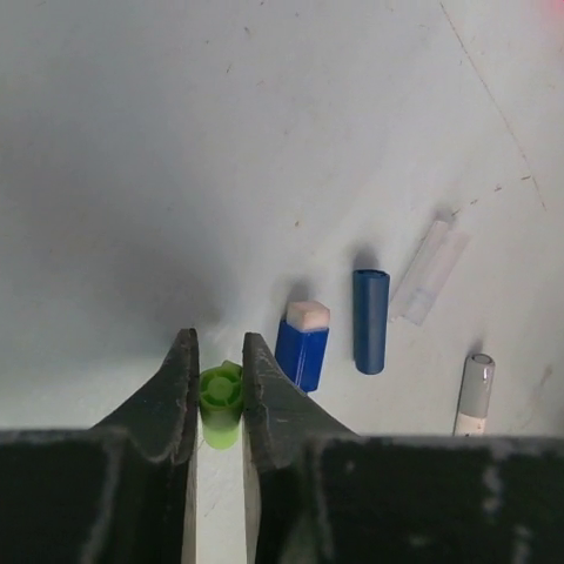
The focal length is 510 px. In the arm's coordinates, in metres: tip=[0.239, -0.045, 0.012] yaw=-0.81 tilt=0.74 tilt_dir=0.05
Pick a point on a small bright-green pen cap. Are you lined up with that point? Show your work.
Small bright-green pen cap: pixel (221, 401)
Where the gripper would land if it went straight down: (210, 332)
Gap right in the picture ≈ -0.012 m (measured parallel to the ground, though from here the point appears right of the landing spot)
Gap up in the picture ≈ -0.004 m
Picture right, in the arm's axes = (cos(yaw), sin(yaw)) = (cos(-0.81), sin(-0.81)) = (0.689, -0.724)
Picture up, in the arm's axes = (-sin(yaw), cos(yaw)) = (0.724, 0.689)
Move = gap right · picture right + gap up · picture up = -0.012 · (0.689, -0.724) + (-0.004) · (0.724, 0.689) = (-0.011, 0.006) m
Target = tip + move = (0.239, -0.045) + (-0.011, 0.006) = (0.228, -0.039) m
Length of the move = √((-0.011)² + 0.006²) = 0.013 m
Lined up (within 0.02 m)? 0.013 < 0.02, so yes
